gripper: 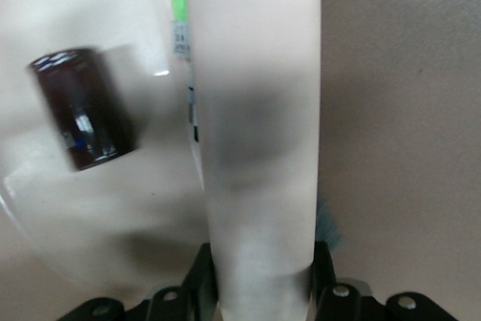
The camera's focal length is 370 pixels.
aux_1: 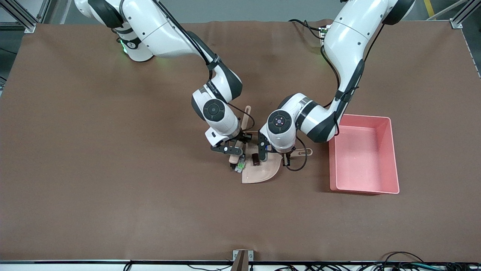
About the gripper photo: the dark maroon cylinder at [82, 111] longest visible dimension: 5.5 centimeters
